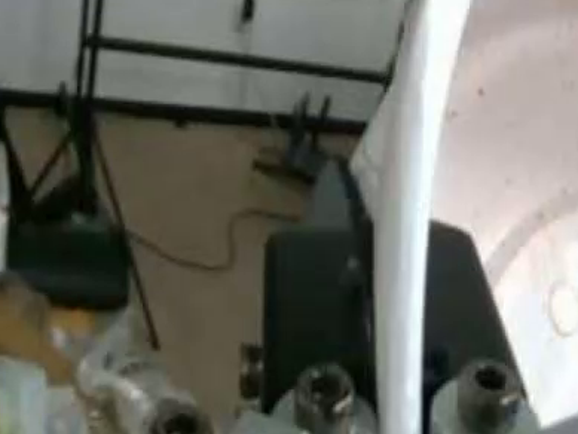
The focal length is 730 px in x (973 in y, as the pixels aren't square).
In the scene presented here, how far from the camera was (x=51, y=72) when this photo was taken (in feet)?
9.027

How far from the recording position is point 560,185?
21.5 centimetres

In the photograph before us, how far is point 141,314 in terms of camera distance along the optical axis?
2122mm

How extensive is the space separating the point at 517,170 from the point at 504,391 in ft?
0.392

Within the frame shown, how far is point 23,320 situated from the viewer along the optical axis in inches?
67.83

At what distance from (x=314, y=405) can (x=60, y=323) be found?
1.953 m

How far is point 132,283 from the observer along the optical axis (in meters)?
2.117

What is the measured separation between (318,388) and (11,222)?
2084mm

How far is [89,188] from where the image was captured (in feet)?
7.116

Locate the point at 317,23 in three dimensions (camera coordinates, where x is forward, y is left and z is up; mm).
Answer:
(3075, -125, 620)

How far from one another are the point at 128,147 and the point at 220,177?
366 mm

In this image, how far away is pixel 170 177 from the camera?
107.82 inches

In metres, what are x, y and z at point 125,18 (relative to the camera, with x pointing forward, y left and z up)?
(2.765, 0.619, 0.571)

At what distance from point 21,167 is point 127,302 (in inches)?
27.68

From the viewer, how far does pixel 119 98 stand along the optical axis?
9.473ft

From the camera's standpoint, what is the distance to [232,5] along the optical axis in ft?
9.510

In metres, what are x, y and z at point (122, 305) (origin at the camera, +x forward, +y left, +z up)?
(2.047, 0.466, -0.185)
